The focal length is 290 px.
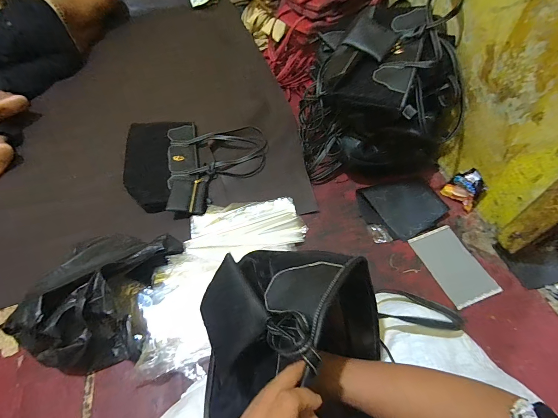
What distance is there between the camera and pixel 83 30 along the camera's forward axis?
150.5 cm

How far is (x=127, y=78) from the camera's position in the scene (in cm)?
150.3

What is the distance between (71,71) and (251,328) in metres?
1.741

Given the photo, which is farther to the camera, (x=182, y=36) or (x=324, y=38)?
(x=182, y=36)

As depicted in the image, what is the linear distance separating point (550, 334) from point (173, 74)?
177.3 centimetres

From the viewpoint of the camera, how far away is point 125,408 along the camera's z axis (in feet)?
2.070

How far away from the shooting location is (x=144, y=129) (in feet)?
3.425

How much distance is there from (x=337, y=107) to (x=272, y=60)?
650 millimetres

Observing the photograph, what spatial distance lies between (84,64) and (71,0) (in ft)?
0.985

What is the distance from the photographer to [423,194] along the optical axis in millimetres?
873

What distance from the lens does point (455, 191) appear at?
0.904 metres

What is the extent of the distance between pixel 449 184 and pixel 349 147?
13.50 inches

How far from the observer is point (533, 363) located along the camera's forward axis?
66.1 cm

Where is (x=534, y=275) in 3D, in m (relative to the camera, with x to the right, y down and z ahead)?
(0.676, 0.176, 0.770)

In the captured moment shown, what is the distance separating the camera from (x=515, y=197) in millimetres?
745

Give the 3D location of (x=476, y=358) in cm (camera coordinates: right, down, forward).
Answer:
(32.1, 24.4, 47.4)

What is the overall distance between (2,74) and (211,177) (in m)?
1.170

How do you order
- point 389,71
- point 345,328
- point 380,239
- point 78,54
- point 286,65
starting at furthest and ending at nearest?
point 78,54
point 286,65
point 380,239
point 389,71
point 345,328

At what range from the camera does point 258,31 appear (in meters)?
1.521

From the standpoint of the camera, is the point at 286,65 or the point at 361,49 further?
the point at 286,65

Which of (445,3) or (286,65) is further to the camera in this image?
(286,65)

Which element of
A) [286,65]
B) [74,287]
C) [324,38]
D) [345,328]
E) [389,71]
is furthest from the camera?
[286,65]

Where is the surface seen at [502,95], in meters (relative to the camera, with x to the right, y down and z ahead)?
(0.548, -0.278, 0.712)
